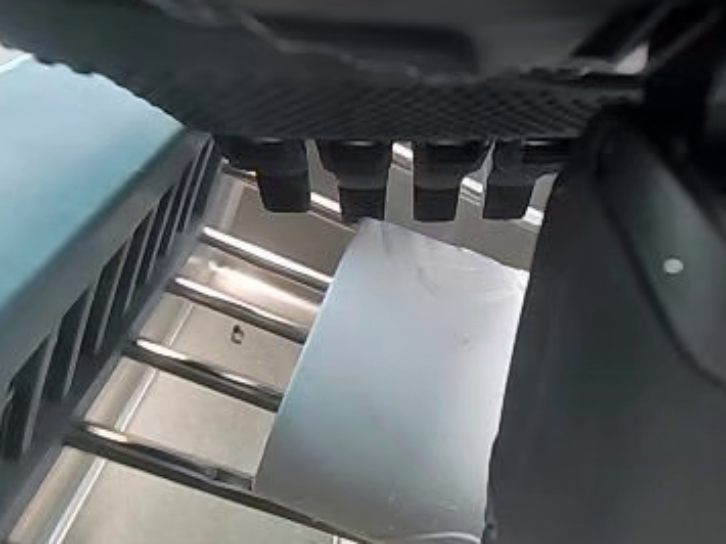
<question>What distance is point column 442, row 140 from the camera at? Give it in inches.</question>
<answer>3.2 in from the camera.</answer>
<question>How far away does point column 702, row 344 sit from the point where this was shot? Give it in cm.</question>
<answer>Somewhere near 4.4 cm.</answer>
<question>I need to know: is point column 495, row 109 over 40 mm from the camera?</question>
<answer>Yes</answer>
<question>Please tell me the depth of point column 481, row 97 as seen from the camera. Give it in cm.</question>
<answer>Roughly 6.8 cm.</answer>
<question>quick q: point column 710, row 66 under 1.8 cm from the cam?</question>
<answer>No</answer>
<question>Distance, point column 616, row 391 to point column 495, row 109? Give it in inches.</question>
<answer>approx 1.4 in</answer>
